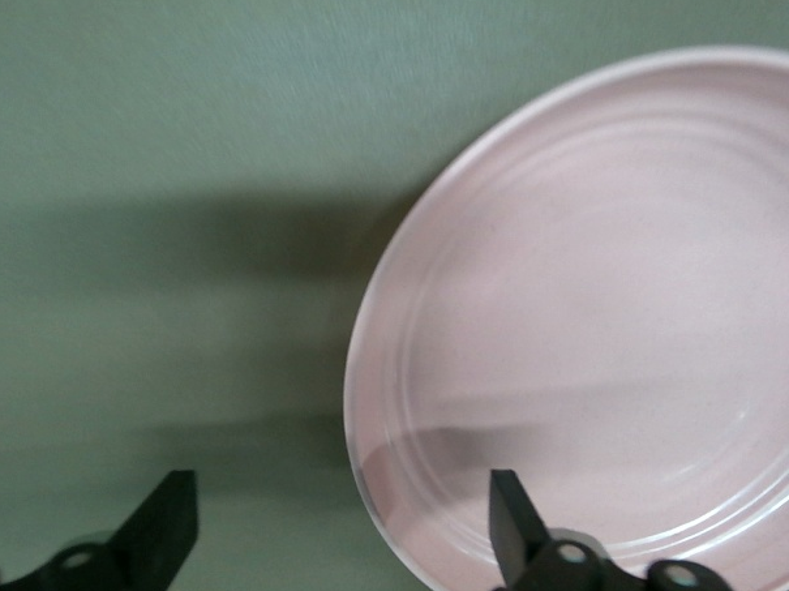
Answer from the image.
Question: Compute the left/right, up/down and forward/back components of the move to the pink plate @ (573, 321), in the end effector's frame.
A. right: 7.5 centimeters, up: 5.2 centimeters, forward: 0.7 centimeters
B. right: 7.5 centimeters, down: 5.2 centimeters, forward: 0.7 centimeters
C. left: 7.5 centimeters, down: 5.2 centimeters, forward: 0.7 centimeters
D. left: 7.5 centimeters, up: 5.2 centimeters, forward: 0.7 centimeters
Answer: A

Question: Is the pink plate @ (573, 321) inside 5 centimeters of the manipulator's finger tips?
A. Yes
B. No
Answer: B

